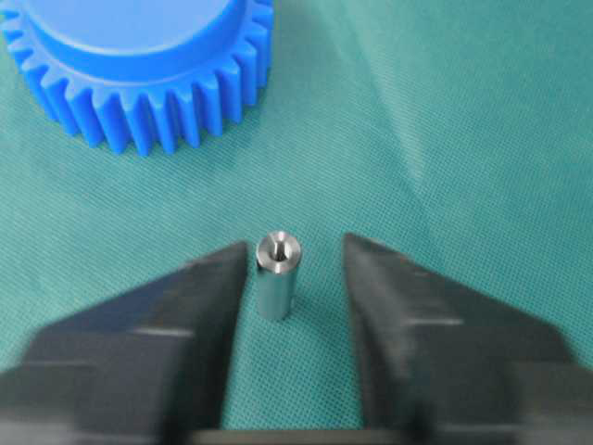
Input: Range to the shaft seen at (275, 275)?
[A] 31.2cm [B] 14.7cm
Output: B
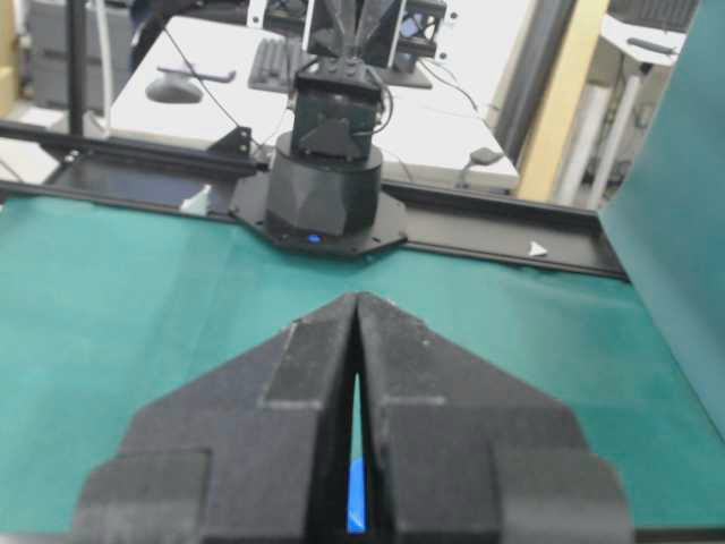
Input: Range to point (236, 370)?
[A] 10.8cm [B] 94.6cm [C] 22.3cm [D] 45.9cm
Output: A
